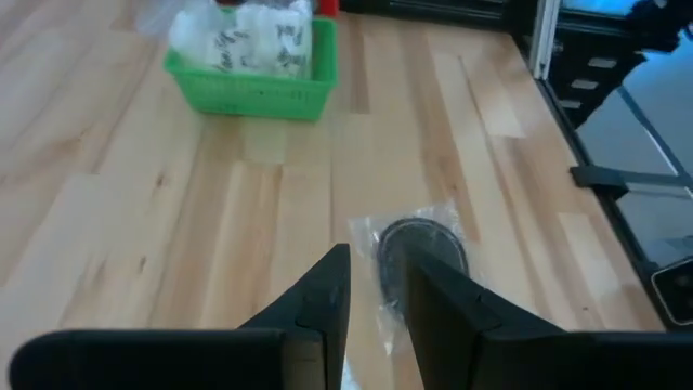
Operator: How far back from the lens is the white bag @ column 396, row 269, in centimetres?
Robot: 28.0 centimetres
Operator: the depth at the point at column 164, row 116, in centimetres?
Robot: 34.1 centimetres
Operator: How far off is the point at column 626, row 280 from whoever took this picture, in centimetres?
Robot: 30.7 centimetres
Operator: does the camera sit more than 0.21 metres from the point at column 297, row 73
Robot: yes
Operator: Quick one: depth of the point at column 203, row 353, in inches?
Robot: 1.3 inches
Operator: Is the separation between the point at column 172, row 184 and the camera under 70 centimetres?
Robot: yes
